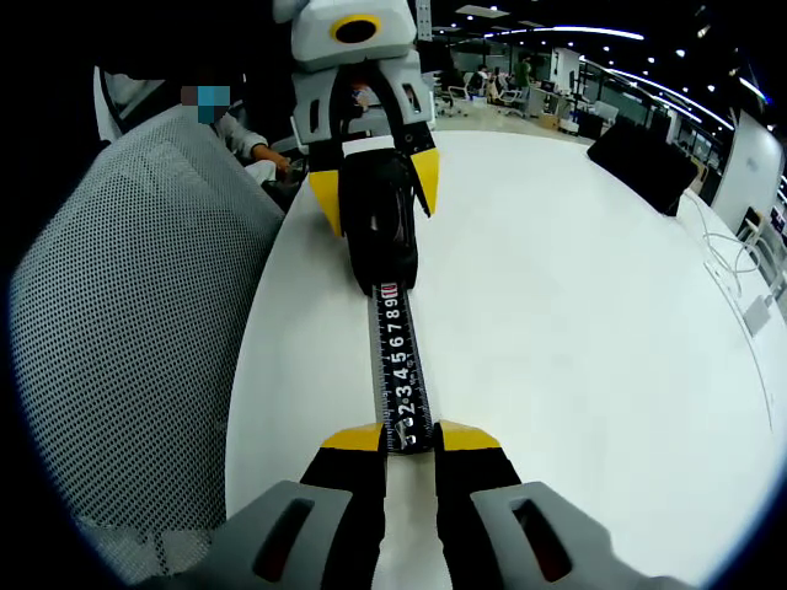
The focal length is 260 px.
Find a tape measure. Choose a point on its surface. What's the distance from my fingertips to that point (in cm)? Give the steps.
Where the fingertips would meet: pixel (411, 421), depth ≈ 12.5 cm
Tape measure: pixel (400, 375), depth ≈ 13.3 cm
Ahead = object depth − fingertip depth = 13.3 − 12.5 = 0.8 cm
Right of the fingertips ≈ -0.6 cm
Down from the fingertips ≈ -2.3 cm
Distance = √(ahead² + right² + down²) = √(0.8² + (-0.6)² + (-2.3)²) = 2.5 cm
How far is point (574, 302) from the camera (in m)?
0.170
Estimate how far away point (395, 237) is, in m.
0.151
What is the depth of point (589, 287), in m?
0.178
